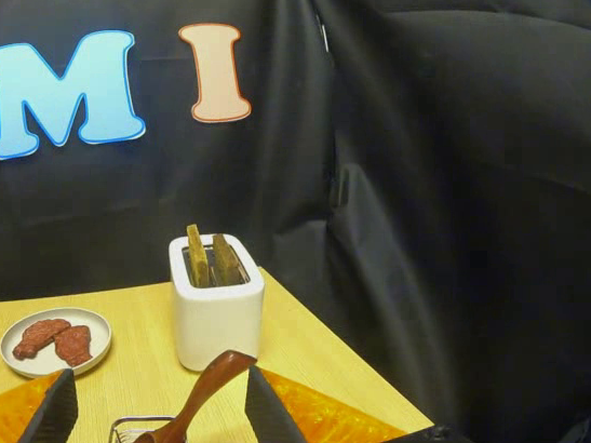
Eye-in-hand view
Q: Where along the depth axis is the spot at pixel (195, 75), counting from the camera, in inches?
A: Somewhere near 11.4 in.
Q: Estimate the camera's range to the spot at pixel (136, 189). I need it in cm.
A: It's 28.0 cm away.
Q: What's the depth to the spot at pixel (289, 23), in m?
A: Estimated at 0.336 m.
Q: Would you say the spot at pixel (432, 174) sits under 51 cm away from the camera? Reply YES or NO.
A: YES
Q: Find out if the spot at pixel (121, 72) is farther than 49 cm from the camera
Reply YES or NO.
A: NO
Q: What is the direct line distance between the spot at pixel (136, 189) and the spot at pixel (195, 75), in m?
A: Somewhere around 0.136 m.
